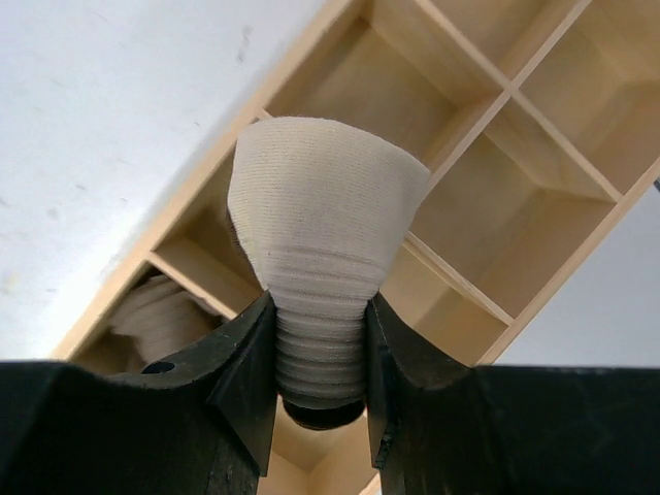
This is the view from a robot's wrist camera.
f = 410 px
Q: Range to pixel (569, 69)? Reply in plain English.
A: About 22.4 centimetres from the camera.
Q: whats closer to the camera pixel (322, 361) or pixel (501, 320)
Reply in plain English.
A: Pixel (322, 361) is nearer the lens.
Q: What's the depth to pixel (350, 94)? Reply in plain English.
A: Roughly 21.7 centimetres.
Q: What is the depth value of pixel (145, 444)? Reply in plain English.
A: The depth is 5.3 centimetres.
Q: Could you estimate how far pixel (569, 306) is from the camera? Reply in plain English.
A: Roughly 25.3 centimetres from the viewpoint.
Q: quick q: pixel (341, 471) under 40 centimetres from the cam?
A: yes
